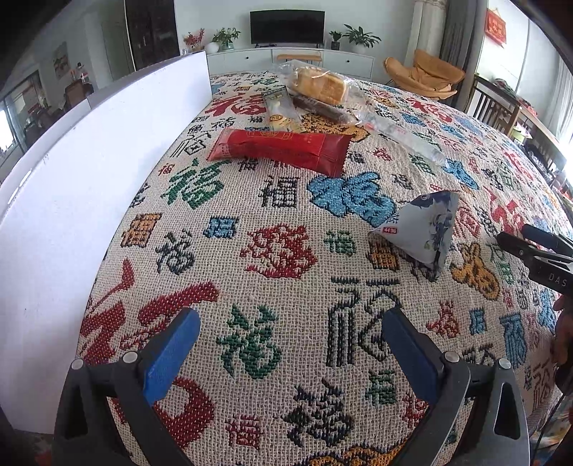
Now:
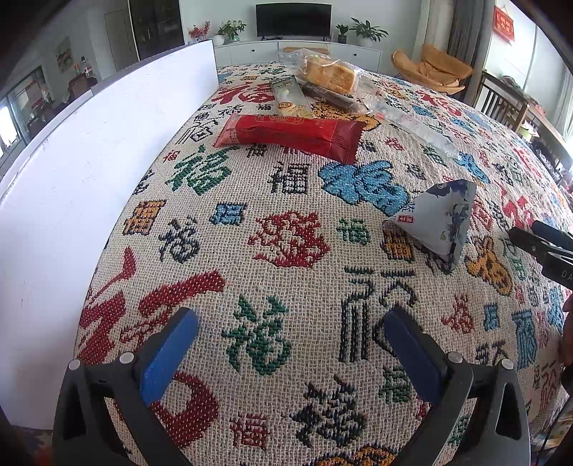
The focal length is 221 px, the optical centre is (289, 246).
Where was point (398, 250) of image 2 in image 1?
[383, 260]
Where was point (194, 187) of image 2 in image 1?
[188, 201]
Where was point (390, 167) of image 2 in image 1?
[378, 178]
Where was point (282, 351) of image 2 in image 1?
[273, 357]
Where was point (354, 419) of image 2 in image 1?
[342, 420]
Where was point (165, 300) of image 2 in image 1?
[163, 310]
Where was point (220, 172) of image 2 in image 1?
[213, 186]
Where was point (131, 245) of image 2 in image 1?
[129, 257]
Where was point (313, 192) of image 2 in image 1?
[302, 205]
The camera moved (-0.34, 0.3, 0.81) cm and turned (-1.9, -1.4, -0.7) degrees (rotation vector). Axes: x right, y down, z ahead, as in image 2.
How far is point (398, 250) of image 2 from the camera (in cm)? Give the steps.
Match in image 1: (383, 260)
Lens distortion: too large to triangulate
Estimated depth ≈ 13.0 cm
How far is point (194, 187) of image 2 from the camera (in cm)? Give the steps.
Match in image 1: (188, 201)
Lens distortion: too large to triangulate
Estimated depth ≈ 16.1 cm
